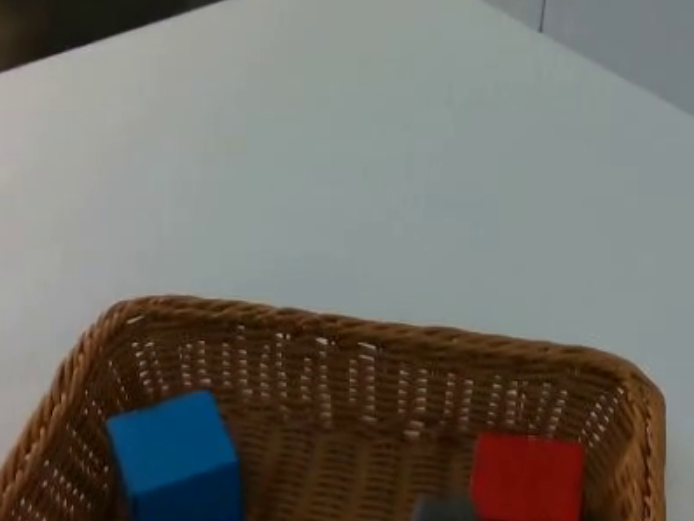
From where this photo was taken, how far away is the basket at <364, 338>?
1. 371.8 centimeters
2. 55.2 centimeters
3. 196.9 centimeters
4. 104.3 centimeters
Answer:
2. 55.2 centimeters
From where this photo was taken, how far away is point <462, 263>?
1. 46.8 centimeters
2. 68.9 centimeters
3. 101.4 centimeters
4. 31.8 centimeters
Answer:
2. 68.9 centimeters
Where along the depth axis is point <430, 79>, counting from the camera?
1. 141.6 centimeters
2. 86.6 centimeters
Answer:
2. 86.6 centimeters
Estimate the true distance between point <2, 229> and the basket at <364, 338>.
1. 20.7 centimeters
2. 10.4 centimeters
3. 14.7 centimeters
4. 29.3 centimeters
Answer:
4. 29.3 centimeters
